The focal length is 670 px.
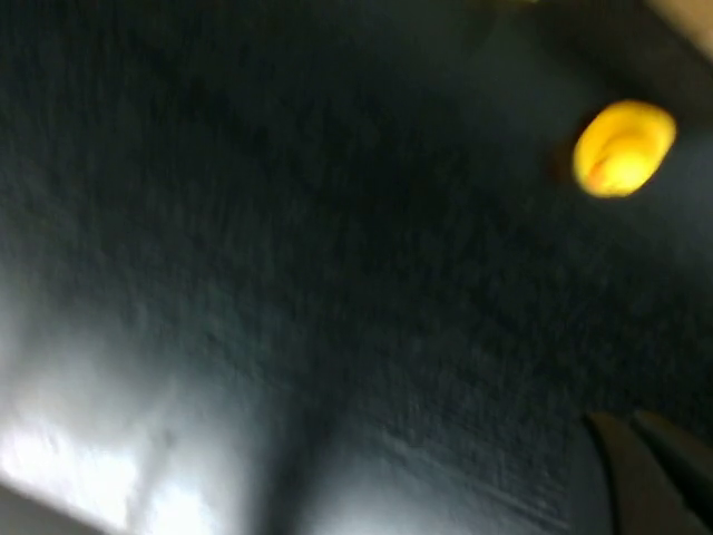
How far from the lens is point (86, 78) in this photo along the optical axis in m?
0.352

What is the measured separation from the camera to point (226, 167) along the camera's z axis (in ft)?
1.221

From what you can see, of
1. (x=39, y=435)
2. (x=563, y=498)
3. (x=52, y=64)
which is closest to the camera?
(x=52, y=64)

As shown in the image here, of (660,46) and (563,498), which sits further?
(563,498)

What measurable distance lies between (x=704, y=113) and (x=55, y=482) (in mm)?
447

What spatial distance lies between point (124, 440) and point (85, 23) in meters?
0.230

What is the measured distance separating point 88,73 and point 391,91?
0.160 m

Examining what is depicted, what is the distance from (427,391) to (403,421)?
0.024 m

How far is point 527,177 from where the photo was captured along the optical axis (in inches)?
15.92

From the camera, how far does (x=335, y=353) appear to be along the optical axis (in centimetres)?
40.7

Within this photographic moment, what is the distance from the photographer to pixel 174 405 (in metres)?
0.398

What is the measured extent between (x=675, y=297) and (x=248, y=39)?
30.9 cm

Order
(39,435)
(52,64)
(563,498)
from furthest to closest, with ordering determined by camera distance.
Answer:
(563,498) → (39,435) → (52,64)

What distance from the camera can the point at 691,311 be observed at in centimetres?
44.6

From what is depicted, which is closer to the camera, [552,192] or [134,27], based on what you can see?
[134,27]

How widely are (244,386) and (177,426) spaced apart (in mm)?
45

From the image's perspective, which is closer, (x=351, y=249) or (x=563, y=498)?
(x=351, y=249)

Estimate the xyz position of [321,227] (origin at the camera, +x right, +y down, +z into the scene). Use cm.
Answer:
(-1.8, -3.2, 38.9)

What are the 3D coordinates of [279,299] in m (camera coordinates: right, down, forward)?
(-0.043, 0.009, 0.394)

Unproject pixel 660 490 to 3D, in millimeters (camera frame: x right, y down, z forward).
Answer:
(40, 27, 89)

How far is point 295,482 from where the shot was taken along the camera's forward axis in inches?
16.68

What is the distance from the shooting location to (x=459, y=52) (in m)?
0.380

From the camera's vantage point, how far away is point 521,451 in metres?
0.447
